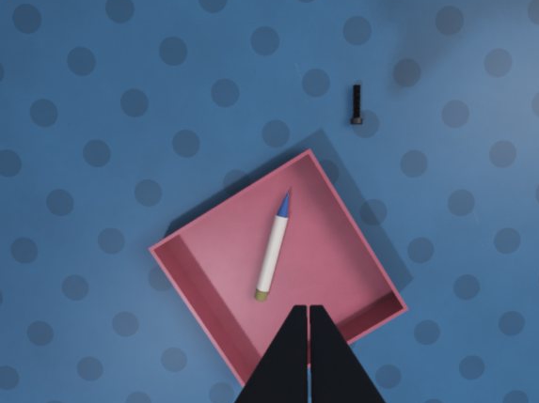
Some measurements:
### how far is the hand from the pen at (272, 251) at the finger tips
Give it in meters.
approx 0.153m

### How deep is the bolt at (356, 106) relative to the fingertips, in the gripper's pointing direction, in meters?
0.158m along the approach axis.

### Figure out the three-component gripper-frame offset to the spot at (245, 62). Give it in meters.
0.047m left, 0.119m up and 0.163m forward from the fingertips.

